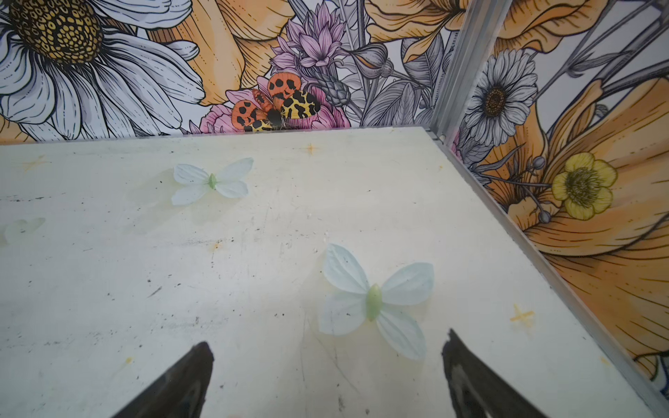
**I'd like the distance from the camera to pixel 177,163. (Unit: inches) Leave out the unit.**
12.8

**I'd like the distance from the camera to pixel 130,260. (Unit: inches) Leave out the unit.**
8.8

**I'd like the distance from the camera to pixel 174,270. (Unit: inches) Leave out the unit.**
8.5

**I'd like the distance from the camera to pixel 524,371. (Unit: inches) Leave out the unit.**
6.7

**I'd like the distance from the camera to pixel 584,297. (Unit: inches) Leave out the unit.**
9.9

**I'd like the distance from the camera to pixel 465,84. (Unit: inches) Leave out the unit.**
15.2

